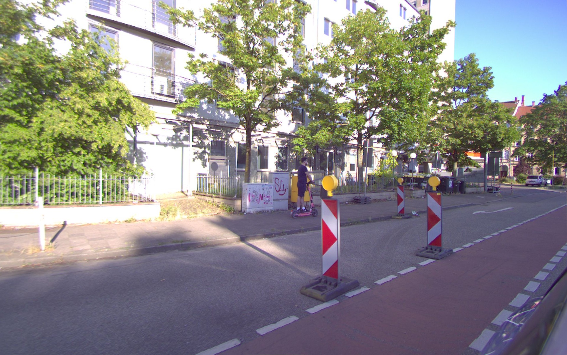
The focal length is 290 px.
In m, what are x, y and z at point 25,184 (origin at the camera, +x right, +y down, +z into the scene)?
(-7.61, 0.31, 8.78)

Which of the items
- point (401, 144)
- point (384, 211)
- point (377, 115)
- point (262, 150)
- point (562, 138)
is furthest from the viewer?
point (562, 138)

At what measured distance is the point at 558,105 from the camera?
49.1 m

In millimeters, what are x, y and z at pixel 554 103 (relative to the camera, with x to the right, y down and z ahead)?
(45858, -11327, 48877)

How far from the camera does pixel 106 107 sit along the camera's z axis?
8763mm

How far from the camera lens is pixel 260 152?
62.8ft

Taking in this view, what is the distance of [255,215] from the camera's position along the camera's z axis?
9566 mm

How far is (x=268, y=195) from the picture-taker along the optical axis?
10.5m

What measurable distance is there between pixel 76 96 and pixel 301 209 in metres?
7.73

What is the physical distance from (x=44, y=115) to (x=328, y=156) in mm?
17089

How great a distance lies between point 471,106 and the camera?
26418mm

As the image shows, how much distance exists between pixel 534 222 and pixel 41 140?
14.5 meters

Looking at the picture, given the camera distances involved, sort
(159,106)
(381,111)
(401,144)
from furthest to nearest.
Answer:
(401,144) → (381,111) → (159,106)

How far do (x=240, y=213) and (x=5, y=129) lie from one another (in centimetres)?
643

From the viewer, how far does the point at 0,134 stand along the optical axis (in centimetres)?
724

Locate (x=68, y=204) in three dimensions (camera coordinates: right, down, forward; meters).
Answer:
(-5.42, 0.74, 7.55)

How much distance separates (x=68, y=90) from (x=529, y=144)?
65142mm

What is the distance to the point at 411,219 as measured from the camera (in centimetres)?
1033

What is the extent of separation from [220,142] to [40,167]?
339 inches

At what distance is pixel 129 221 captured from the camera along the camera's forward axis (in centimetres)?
806

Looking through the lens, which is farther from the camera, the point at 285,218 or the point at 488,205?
the point at 488,205

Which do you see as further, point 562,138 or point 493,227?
point 562,138

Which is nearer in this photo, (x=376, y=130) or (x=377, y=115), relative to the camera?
(x=376, y=130)
